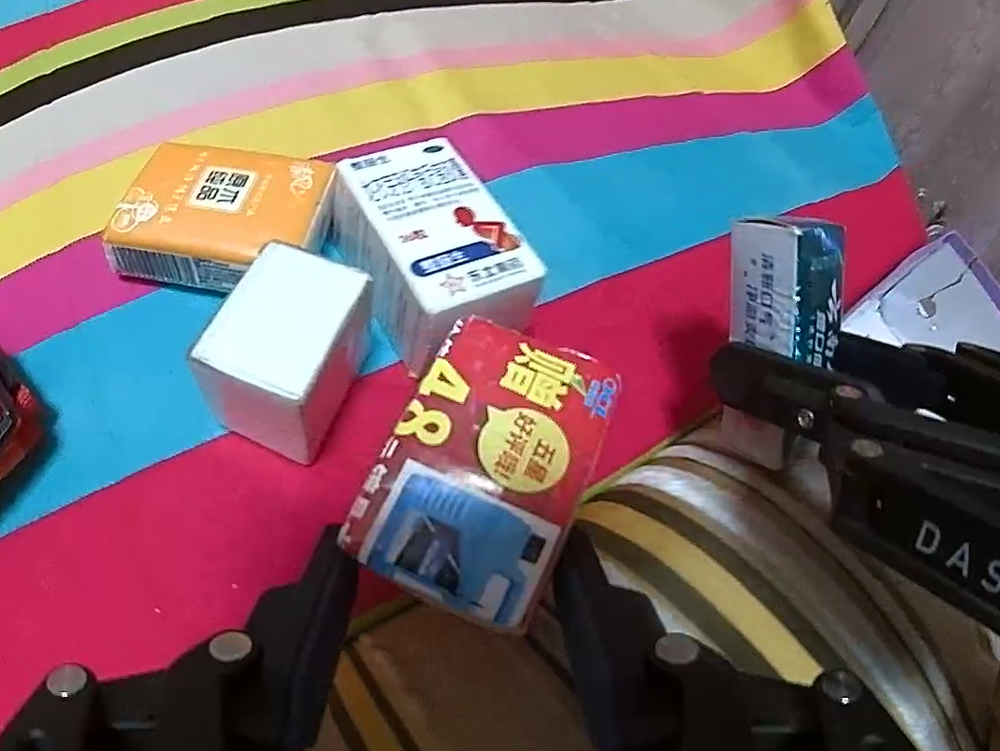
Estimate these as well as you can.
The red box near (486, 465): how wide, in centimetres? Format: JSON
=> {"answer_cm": 3.9}
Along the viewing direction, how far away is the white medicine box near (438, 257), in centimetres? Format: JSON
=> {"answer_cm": 16.1}
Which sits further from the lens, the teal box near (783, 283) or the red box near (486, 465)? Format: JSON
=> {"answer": "teal box"}
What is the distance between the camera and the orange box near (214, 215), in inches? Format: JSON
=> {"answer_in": 6.7}
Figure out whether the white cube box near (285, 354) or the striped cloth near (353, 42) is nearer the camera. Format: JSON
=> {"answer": "white cube box"}
